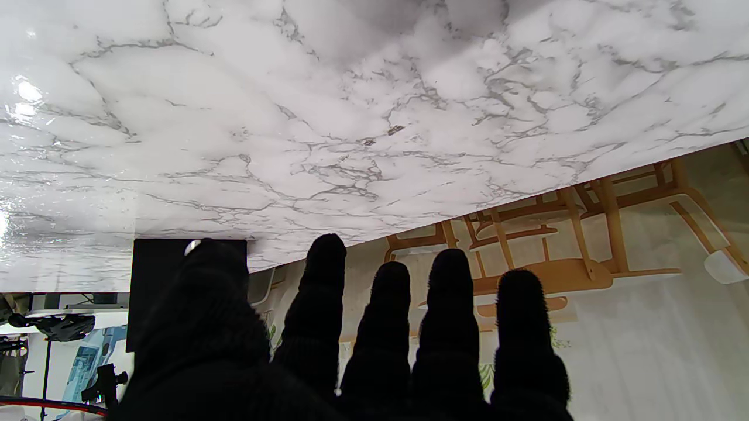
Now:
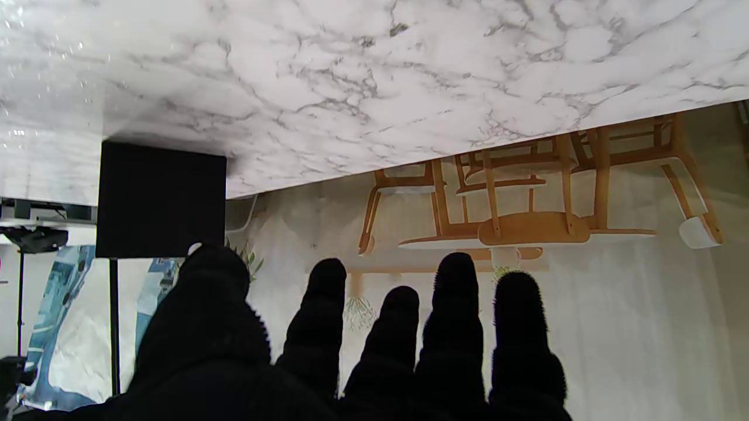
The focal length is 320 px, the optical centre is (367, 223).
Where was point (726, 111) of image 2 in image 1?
[723, 147]
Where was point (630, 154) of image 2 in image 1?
[636, 194]
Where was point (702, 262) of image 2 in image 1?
[738, 297]
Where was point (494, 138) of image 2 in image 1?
[497, 198]
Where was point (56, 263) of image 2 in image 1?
[81, 348]
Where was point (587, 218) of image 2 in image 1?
[606, 263]
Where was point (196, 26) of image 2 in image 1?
[221, 148]
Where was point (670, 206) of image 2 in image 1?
[689, 242]
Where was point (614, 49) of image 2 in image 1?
[594, 120]
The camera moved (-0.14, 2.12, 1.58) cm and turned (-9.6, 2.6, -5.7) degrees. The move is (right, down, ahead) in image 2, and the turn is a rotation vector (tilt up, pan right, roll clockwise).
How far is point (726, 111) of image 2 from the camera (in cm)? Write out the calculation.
In image 1: (723, 147)
Lens distortion: too large to triangulate
Estimated depth ≈ 49.5 cm
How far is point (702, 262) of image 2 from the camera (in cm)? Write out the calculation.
In image 1: (738, 297)
Lens distortion: too large to triangulate
Estimated depth ≈ 48.0 cm
